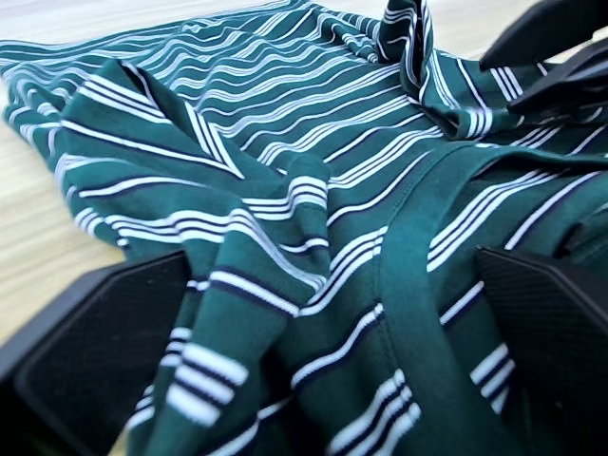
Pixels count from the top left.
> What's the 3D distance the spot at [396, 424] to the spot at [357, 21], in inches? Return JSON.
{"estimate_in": 11.4}
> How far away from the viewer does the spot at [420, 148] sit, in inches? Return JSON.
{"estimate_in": 5.8}
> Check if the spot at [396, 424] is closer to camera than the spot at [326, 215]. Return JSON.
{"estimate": true}
